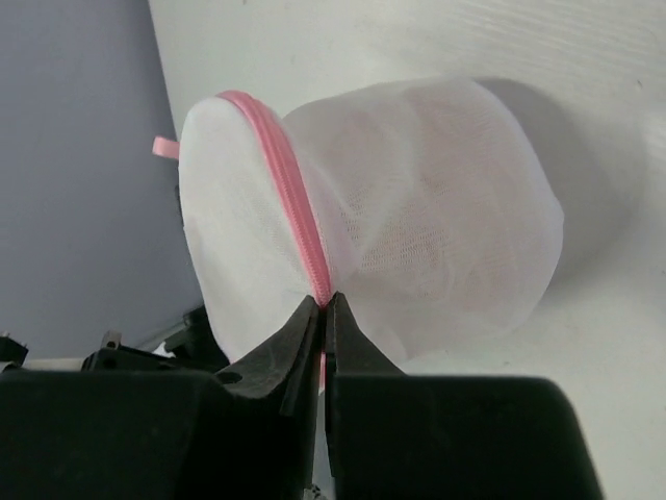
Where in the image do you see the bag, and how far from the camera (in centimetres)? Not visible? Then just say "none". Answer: (416, 229), 16.6cm
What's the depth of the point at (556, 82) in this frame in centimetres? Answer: about 20.9cm
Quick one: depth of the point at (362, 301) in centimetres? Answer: about 15.7cm
